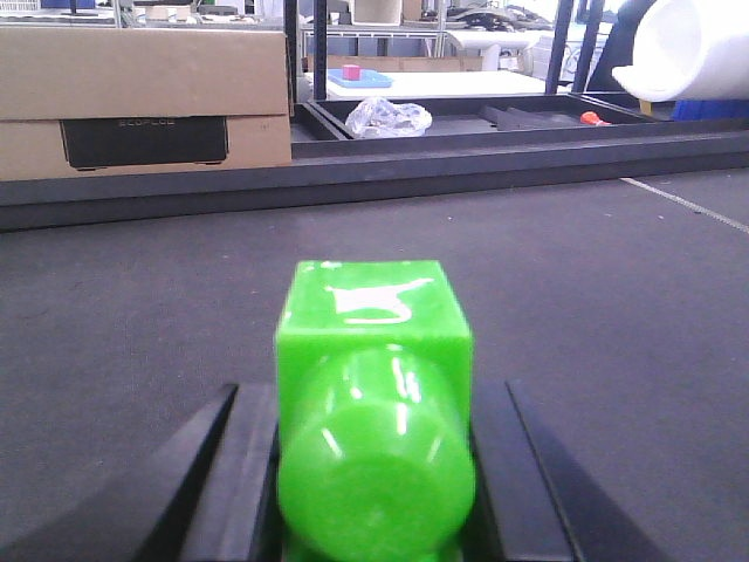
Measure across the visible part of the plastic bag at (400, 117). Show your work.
Physical size ≈ 25.6 cm
Opposite edges: (348, 117), (431, 117)
Size in the image = 431 - 348 = 83 px
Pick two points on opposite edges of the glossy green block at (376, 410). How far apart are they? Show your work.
Physical size ≈ 3.1 cm
Opposite edges: (280, 412), (468, 409)
Size in the image = √((468 - 280)² + (412 - 409)²) = 188 px
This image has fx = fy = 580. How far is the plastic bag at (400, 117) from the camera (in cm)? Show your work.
Distance = focal length × physical size / size in the image = 580 × 25.6 / 83 = 178.9 cm
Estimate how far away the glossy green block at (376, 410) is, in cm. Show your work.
Distance = focal length × physical size / size in the image = 580 × 3.1 / 188 = 9.6 cm
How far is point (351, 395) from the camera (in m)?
0.087
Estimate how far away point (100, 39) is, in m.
0.827
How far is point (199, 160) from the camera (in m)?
0.936
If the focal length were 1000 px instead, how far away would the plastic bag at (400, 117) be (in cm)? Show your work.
Distance = focal length × physical size / size in the image = 1000 × 25.6 / 83 = 308.4 cm
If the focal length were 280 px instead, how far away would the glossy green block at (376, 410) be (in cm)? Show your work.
Distance = focal length × physical size / size in the image = 280 × 3.1 / 188 = 4.6 cm
